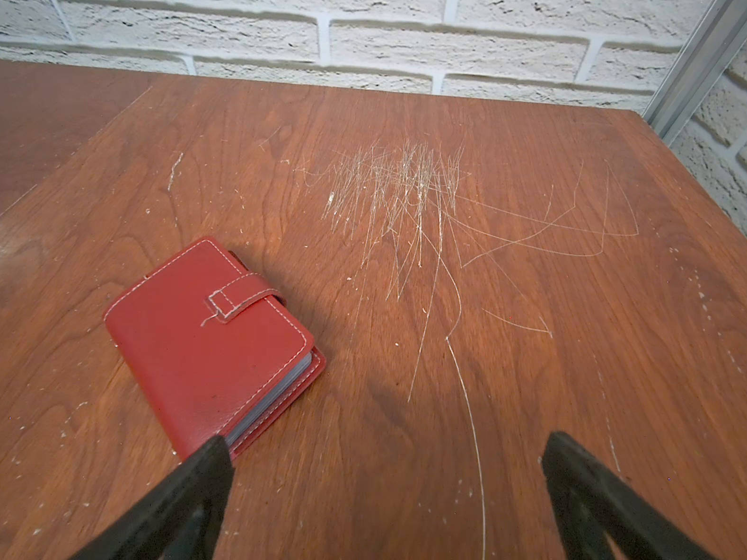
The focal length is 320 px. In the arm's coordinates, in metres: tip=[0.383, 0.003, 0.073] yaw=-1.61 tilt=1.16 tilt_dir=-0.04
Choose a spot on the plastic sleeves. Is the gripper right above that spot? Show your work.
Plastic sleeves: at (274, 394)
Going straight down, the gripper lands at: (382, 487)
Gap right in the picture ≈ -0.052 m
Gap up in the picture ≈ 0.034 m
Picture right, in the arm's axes = (cos(yaw), sin(yaw)) = (cos(-1.61), sin(-1.61)) = (-0.039, -0.999)
Picture up, in the arm's axes = (-sin(yaw), cos(yaw)) = (0.999, -0.039)
Move = gap right × picture right + gap up × picture up = -0.052 × (-0.039, -0.999) + 0.034 × (0.999, -0.039) = (0.036, 0.051) m
Goal = tip + move = (0.383, 0.003) + (0.036, 0.051) = (0.419, 0.054) m
Length of the move = √(0.036² + 0.051²) = 0.062 m
Lined up (within 0.02 m)? 0.062 ≥ 0.02, so no
